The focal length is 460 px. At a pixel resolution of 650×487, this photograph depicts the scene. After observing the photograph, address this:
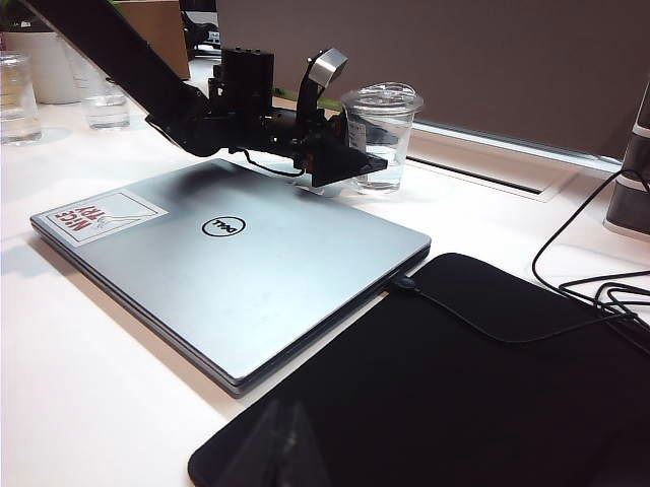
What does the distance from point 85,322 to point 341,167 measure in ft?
0.968

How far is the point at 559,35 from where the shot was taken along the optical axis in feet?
1.909

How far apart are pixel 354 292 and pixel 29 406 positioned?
0.715 ft

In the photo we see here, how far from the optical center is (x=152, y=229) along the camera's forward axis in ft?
1.414

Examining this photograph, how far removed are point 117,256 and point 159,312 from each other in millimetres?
95

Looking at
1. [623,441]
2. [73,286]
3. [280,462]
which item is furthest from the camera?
[73,286]

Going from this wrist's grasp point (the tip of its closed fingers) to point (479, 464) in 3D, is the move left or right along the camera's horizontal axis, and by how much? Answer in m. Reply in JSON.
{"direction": "right", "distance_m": 0.084}

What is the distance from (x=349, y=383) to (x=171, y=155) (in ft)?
1.640

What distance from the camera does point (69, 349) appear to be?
1.044 ft

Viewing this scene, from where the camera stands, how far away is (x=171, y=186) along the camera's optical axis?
519 millimetres

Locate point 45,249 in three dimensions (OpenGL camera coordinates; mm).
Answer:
(-268, -7, -436)

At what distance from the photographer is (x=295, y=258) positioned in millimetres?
388

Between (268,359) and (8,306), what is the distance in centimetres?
22.4

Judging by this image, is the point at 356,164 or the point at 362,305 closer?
the point at 362,305

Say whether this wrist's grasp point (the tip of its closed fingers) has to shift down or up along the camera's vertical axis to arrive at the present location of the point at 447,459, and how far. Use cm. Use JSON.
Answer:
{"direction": "down", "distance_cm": 7.4}

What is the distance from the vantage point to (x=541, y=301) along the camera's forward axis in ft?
1.173

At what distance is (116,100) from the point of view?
2.512 ft

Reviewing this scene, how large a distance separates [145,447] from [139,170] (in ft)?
1.459

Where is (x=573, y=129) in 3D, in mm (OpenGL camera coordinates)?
(323, 150, -618)

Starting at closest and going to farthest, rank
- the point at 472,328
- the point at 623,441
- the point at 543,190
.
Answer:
the point at 623,441
the point at 472,328
the point at 543,190

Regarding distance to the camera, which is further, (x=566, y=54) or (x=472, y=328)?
(x=566, y=54)

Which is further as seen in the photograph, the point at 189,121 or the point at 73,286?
the point at 189,121

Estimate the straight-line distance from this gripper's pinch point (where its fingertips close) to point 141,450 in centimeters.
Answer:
19.6

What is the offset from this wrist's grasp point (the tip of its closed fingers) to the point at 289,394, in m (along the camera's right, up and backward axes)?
(-0.015, -0.053, -0.177)

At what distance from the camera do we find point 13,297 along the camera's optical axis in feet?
1.214

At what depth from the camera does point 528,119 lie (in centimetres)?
65.3

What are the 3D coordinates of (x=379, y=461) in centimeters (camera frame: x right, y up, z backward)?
(2.5, -11.2, -23.6)
